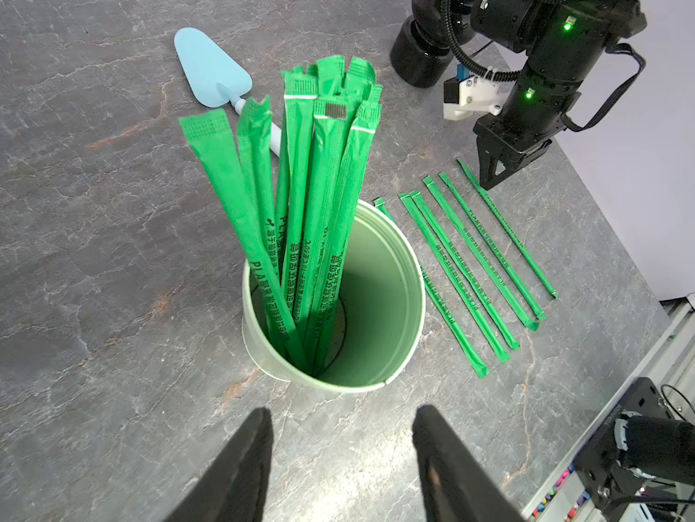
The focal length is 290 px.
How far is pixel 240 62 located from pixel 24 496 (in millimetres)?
442

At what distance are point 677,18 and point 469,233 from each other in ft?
1.33

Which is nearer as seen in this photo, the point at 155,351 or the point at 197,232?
the point at 155,351

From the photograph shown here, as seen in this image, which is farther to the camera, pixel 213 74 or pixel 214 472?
pixel 213 74

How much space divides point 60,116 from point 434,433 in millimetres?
412

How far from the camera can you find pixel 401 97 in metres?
0.46

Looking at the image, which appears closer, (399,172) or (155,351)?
(155,351)

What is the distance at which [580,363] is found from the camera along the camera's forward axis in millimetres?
414

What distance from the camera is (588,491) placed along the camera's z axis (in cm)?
36.0

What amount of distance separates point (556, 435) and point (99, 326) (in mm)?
504

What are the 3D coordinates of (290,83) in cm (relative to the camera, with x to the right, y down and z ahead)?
(-2.5, -7.3, 12.8)

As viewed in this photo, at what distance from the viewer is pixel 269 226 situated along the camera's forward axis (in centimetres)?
14.8

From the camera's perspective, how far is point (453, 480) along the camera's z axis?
0.07 meters

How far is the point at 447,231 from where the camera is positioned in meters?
0.40

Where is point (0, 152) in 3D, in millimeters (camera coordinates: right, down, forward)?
(-318, -93, 257)

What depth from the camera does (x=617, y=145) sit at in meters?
0.51

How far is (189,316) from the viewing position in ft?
0.89
